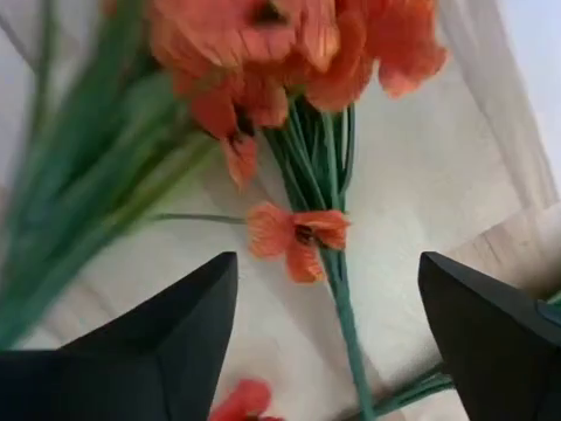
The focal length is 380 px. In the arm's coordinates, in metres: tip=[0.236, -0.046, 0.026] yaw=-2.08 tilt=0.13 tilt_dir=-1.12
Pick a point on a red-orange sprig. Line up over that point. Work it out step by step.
Red-orange sprig: pixel (304, 176)
Going straight down, the gripper lands at: (331, 251)
Error right in the image ≈ -0.009 m
Error up in the image ≈ 0.024 m
Image right, in the arm's axes = (cos(yaw), sin(yaw)) = (cos(-2.08), sin(-2.08)) = (-0.487, -0.873)
Image up, in the arm's axes = (-sin(yaw), cos(yaw)) = (0.873, -0.487)
Move = error right × image right + error up × image up = -0.009 × (-0.487, -0.873) + 0.024 × (0.873, -0.487) = (0.025, -0.004) m
Goal = tip + move = (0.236, -0.046) + (0.025, -0.004) = (0.261, -0.050) m
Length of the move = √(0.025² + (-0.004)²) = 0.025 m
Lined up before moving (within 0.02 m)? 0.025 ≥ 0.02, so no
